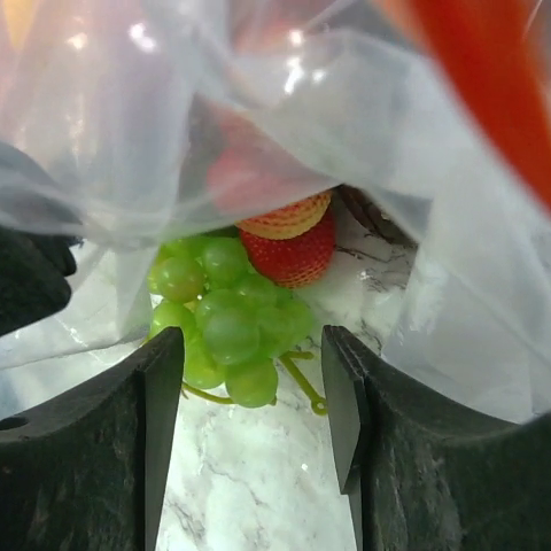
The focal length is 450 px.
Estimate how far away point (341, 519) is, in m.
0.17
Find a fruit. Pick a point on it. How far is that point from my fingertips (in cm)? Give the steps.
Where the fingertips would meet: pixel (252, 333), depth ≈ 14.9 cm
Fruit: pixel (292, 263), depth ≈ 15.9 cm
Forward = object depth - fingertip depth = 15.9 - 14.9 = 1.0 cm
Right of the fingertips ≈ 1.3 cm
Down from the fingertips ≈ -2.3 cm
Straight-line distance = sqrt(forward^2 + right^2 + down^2) = sqrt(1.0^2 + 1.3^2 + (-2.3)^2) = 2.8 cm
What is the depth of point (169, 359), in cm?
12.4
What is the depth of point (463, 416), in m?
0.07
